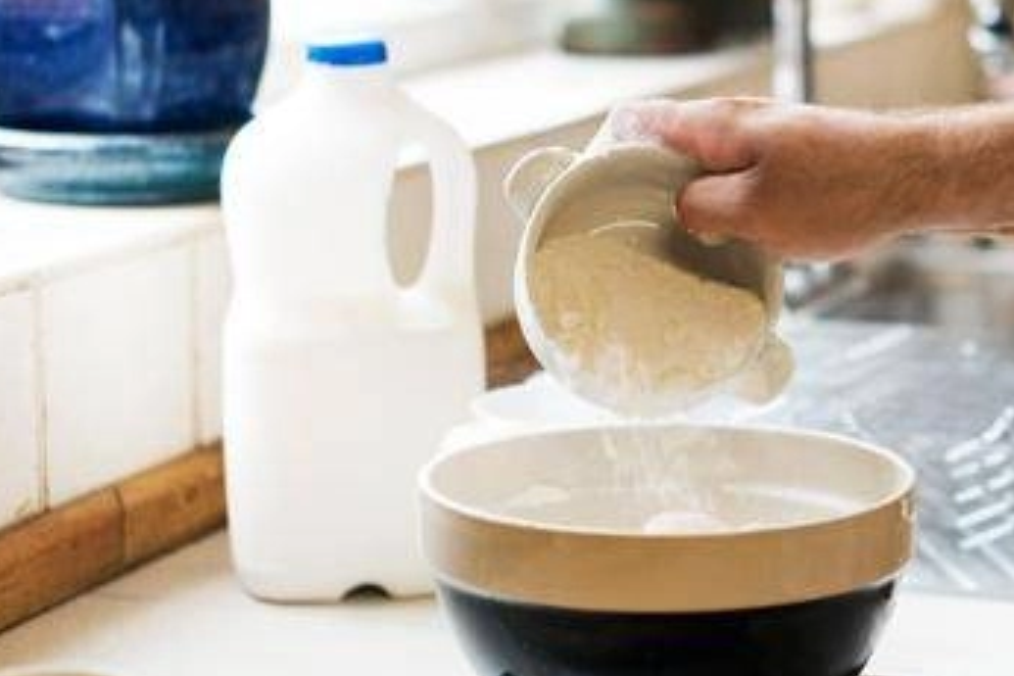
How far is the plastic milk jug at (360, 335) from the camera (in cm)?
168.7
